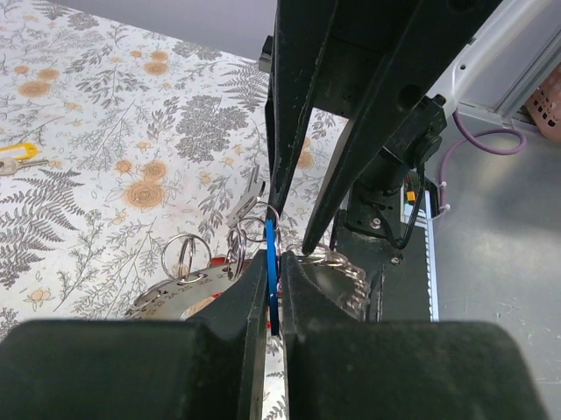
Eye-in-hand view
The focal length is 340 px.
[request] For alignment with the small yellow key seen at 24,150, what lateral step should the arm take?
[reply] Just about 31.7cm left.
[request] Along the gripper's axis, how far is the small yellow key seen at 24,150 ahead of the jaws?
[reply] Around 24.8cm to go.
